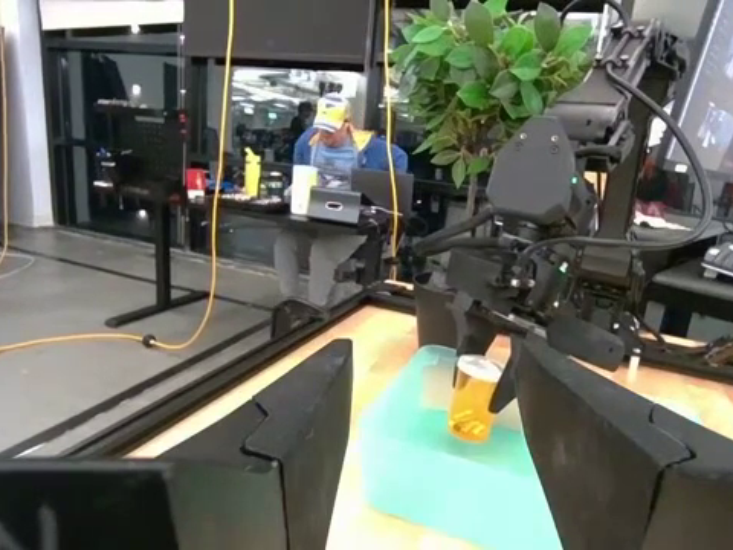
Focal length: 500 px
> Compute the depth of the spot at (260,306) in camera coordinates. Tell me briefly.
The distance from the camera to the spot at (260,306) is 3399mm.
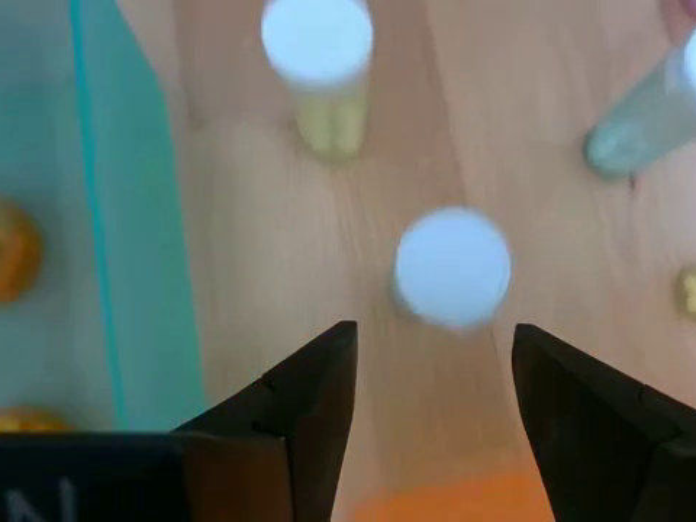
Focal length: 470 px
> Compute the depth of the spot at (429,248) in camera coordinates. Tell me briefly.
The distance from the camera to the spot at (429,248) is 102mm.
